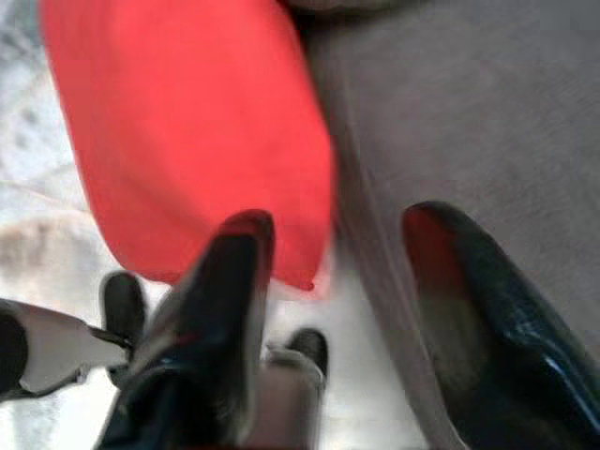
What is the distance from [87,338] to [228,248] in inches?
20.72

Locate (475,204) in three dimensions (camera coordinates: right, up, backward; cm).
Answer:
(9.3, 0.7, -19.5)

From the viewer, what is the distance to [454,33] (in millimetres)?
199

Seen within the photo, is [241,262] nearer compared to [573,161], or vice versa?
[241,262]

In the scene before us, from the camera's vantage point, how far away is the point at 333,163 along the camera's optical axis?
187 mm

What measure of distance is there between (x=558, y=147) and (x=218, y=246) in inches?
7.32

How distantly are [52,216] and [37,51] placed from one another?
1.072ft

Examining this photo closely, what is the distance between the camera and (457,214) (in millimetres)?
83

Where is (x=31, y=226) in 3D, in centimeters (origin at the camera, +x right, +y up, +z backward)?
(-49.4, -1.4, -70.0)

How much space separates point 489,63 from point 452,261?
16.7 cm

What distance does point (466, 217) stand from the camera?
81 mm

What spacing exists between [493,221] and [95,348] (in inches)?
20.71

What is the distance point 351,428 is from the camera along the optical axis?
541 mm

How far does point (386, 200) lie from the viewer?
224mm

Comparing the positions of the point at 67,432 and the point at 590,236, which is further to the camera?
the point at 67,432

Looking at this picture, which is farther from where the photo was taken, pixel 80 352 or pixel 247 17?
pixel 80 352

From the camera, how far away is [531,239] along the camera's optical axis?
186 millimetres

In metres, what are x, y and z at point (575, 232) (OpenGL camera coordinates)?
(0.134, -0.007, -0.181)

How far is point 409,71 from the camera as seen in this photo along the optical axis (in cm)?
20.6

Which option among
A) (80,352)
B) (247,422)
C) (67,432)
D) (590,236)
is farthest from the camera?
(67,432)

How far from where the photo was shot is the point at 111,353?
546 mm

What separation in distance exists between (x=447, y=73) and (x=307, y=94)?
7.7 cm

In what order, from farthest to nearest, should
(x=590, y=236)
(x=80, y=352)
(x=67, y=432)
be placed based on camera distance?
1. (x=67, y=432)
2. (x=80, y=352)
3. (x=590, y=236)
